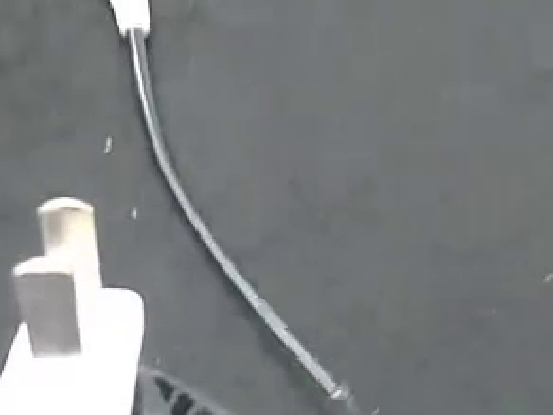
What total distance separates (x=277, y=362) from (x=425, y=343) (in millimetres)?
43

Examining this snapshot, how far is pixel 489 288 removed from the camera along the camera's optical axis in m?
0.26

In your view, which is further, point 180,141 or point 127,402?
point 180,141

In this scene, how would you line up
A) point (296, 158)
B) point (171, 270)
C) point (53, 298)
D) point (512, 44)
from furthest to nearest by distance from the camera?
point (512, 44) > point (296, 158) > point (171, 270) > point (53, 298)

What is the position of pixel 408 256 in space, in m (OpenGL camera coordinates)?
(0.038, -0.015, -0.258)

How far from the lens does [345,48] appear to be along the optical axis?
0.29 metres

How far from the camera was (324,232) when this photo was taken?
0.838 feet

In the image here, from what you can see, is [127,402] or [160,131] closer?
[127,402]

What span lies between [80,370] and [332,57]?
0.641ft

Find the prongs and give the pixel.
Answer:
[59, 268]

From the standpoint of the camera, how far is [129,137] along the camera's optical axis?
254 mm

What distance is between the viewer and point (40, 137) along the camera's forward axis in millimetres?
247

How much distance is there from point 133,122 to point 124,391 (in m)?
0.15

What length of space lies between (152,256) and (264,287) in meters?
0.03

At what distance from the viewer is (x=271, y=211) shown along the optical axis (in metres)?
0.25

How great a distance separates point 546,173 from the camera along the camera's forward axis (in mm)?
284

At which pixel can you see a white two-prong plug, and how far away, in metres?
(67, 364), 0.107 metres

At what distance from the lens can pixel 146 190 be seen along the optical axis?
24.8 cm

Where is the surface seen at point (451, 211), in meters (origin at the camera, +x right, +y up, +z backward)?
(0.052, -0.002, -0.269)
